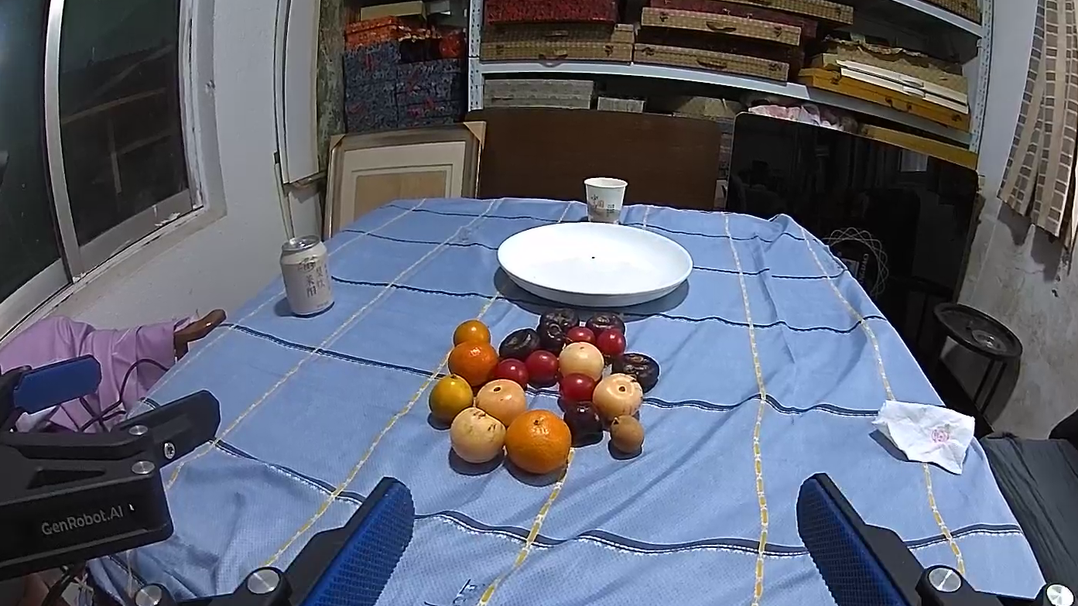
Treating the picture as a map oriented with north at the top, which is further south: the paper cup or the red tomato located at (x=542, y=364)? The red tomato
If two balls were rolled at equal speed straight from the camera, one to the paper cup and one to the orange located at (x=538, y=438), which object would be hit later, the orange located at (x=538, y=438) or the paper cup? The paper cup
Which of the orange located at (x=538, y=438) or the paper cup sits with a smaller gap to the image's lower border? The orange
